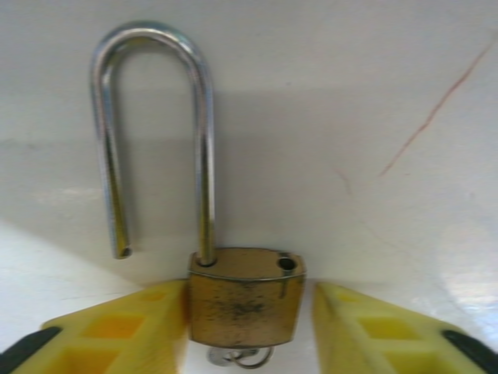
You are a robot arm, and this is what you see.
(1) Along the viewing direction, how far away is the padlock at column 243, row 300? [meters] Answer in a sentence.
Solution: I'd estimate 0.081 meters.
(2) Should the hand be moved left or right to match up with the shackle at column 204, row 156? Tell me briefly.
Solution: Left, judging by the image.
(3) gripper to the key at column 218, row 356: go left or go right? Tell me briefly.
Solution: Hmm, left.
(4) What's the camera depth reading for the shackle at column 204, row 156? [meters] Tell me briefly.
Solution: Around 0.072 meters.
